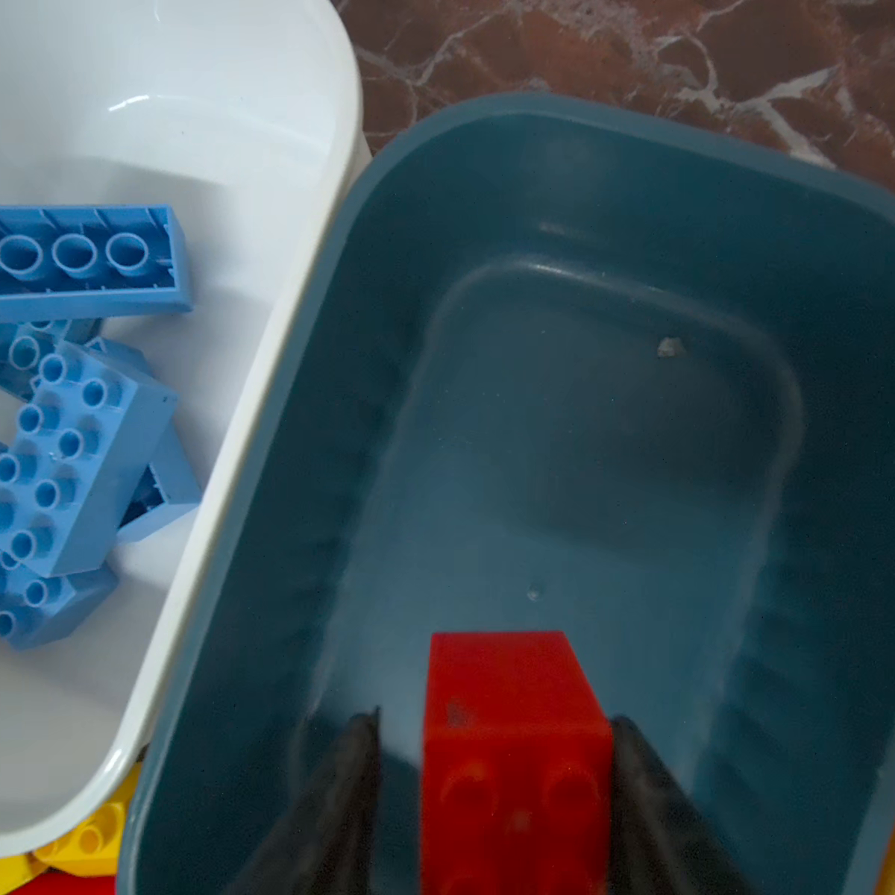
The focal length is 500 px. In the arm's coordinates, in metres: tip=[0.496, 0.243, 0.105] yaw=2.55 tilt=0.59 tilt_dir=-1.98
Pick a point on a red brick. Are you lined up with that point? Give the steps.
Red brick: at (506, 673)
Going straight down, the gripper lands at: (487, 738)
Error right in the picture ≈ 0.004 m
Error up in the picture ≈ 0.011 m
Picture right, in the arm's axes = (cos(yaw), sin(yaw)) = (cos(2.55), sin(2.55)) = (-0.830, 0.558)
Picture up, in the arm's axes = (-sin(yaw), cos(yaw)) = (-0.558, -0.830)
Move = error right * picture right + error up * picture up = 0.004 * (-0.830, 0.558) + 0.011 * (-0.558, -0.830) = (-0.009, -0.007) m
Goal = tip + move = (0.496, 0.243) + (-0.009, -0.007) = (0.487, 0.236) m
Length of the move = sqrt((-0.009)^2 + (-0.007)^2) = 0.011 m
Lined up (within 0.02 m)? 0.011 < 0.02, so yes
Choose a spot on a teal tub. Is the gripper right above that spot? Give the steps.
Teal tub: at (872, 232)
Going straight down, the gripper lands at: (487, 738)
Error right in the picture ≈ 0.089 m
Error up in the picture ≈ 0.103 m
Picture right, in the arm's axes = (cos(yaw), sin(yaw)) = (cos(2.55), sin(2.55)) = (-0.830, 0.558)
Picture up, in the arm's axes = (-sin(yaw), cos(yaw)) = (-0.558, -0.830)
Move = error right * picture right + error up * picture up = 0.089 * (-0.830, 0.558) + 0.103 * (-0.558, -0.830) = (-0.131, -0.036) m
Goal = tip + move = (0.496, 0.243) + (-0.131, -0.036) = (0.365, 0.207) m
Length of the move = sqrt((-0.131)^2 + (-0.036)^2) = 0.136 m
Lined up (within 0.02 m)? 0.136 >= 0.02, so no
